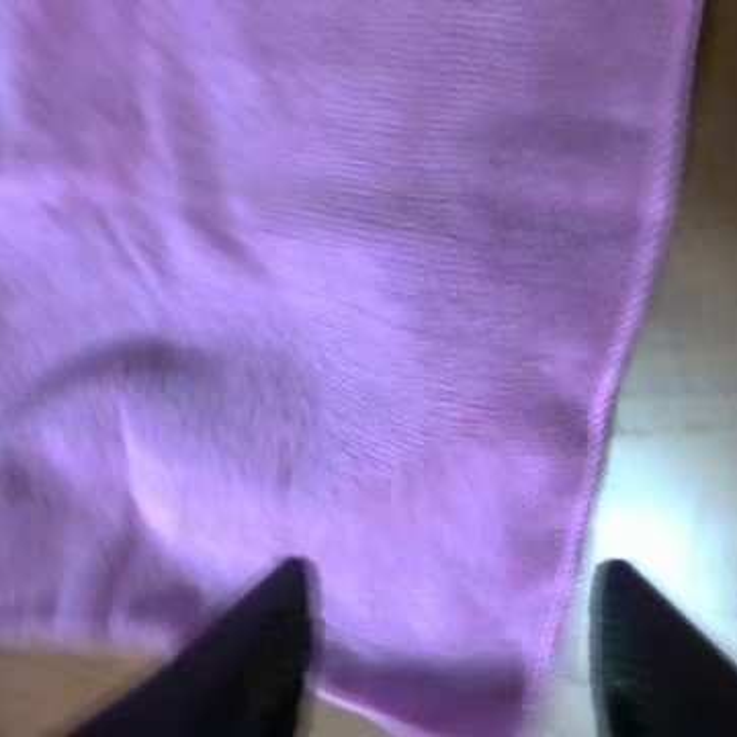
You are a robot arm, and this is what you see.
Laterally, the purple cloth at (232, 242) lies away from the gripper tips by six centimetres left.
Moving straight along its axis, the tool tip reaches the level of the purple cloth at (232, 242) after twelve centimetres.
